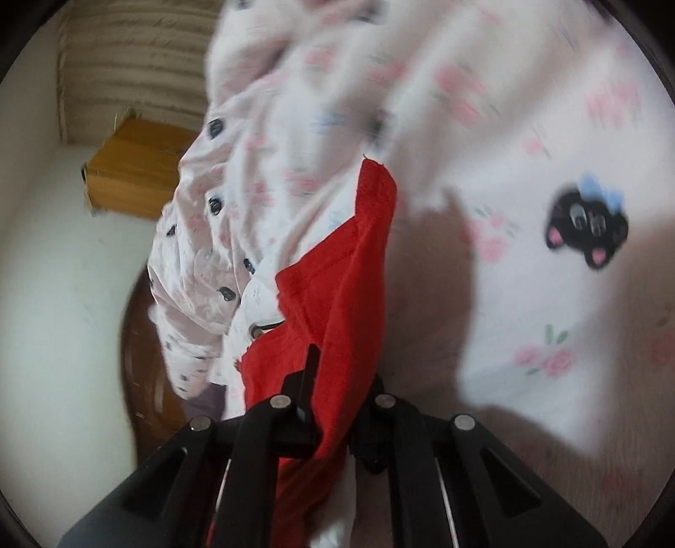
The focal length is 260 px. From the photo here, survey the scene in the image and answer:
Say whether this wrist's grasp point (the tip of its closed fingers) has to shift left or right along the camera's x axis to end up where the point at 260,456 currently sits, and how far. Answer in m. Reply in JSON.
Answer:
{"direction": "left", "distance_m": 0.020}

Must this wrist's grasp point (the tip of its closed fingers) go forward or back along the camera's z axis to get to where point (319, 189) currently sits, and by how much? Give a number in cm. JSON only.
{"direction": "forward", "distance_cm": 2.9}

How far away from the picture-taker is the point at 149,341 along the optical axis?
134.1 cm

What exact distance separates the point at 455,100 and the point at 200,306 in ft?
1.375

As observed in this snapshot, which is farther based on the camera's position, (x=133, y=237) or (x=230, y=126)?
(x=133, y=237)

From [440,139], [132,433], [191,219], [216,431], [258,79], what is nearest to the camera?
[216,431]

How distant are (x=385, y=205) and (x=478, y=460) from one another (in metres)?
0.091

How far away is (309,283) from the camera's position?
13.2 centimetres

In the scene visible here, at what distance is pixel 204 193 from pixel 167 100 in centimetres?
191.4

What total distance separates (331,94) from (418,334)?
0.418 ft

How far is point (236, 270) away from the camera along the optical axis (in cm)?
32.5

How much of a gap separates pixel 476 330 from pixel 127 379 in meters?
1.811

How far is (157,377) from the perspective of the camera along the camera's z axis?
1.259 m

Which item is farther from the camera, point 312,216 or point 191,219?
point 191,219

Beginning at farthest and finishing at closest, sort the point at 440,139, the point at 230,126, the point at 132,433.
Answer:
1. the point at 132,433
2. the point at 230,126
3. the point at 440,139

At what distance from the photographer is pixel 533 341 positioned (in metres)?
0.063

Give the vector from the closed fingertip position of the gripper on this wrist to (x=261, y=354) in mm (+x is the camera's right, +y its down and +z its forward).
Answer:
(-69, 34, 113)

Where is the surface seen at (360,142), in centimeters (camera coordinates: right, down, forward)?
(1.6, -7.6, 12.6)

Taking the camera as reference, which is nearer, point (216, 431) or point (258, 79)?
point (216, 431)

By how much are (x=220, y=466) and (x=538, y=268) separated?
0.400 ft

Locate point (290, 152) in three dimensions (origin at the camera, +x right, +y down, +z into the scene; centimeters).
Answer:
(-2.7, -8.5, 15.3)

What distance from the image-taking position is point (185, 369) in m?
0.791

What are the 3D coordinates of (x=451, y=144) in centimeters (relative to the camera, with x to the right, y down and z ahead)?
(4.9, -5.7, 8.7)

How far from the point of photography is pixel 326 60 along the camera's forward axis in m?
0.105

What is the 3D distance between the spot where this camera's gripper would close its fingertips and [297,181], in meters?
0.112

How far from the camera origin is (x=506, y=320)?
7.4 centimetres

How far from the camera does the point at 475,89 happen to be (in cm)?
7.0
